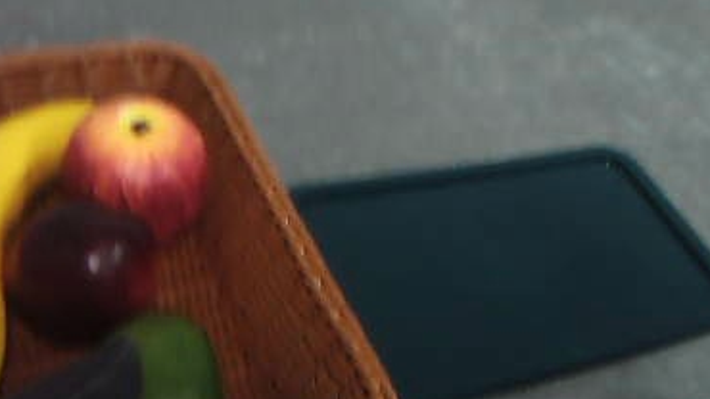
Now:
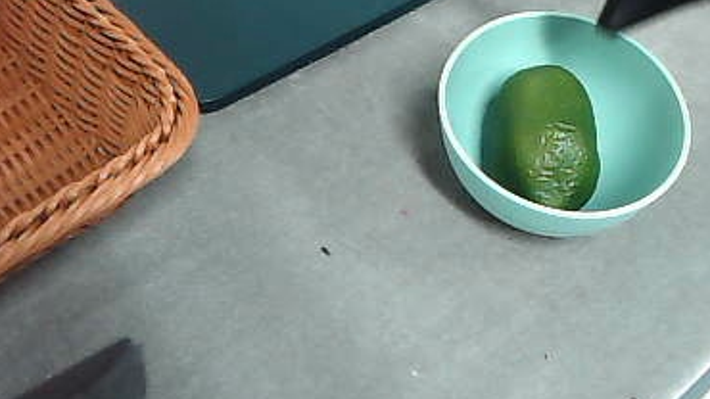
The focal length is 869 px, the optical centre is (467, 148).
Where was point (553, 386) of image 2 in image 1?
out of view
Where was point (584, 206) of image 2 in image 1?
out of view
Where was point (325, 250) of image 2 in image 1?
out of view
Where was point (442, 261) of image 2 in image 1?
out of view
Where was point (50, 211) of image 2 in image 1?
out of view
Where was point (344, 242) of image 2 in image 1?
out of view
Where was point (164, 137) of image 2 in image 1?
out of view
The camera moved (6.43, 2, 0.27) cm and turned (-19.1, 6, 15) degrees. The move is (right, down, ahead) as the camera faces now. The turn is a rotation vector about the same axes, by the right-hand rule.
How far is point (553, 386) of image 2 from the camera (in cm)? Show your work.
Same point in image 1: out of view, so can't triangulate
Depth by eye ≈ 39.0 cm
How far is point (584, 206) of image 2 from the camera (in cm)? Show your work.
Same point in image 1: out of view, so can't triangulate
Depth by eye ≈ 41.8 cm
